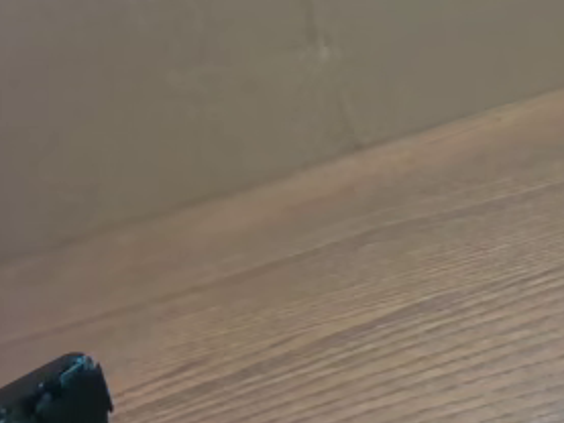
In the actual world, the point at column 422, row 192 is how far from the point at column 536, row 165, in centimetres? 9.4 centimetres
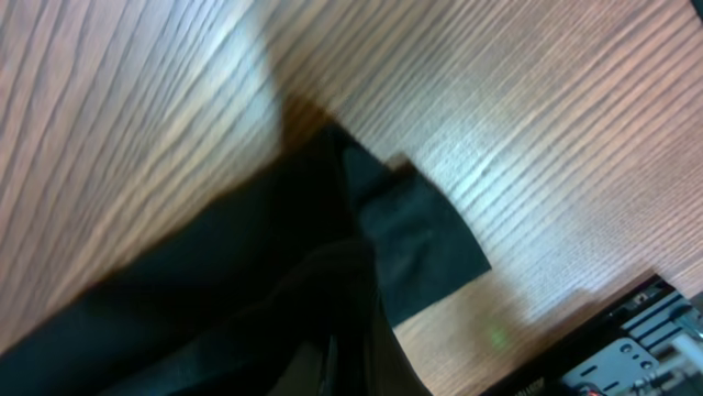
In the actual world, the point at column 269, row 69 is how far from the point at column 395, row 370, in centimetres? 16.9 centimetres
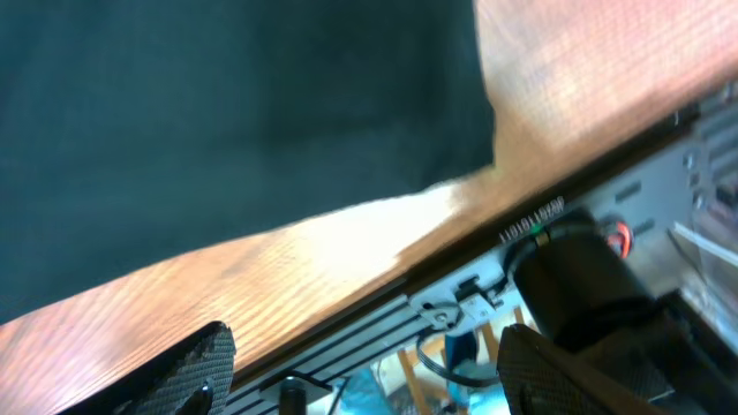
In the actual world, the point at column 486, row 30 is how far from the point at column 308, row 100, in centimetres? 9.6 centimetres
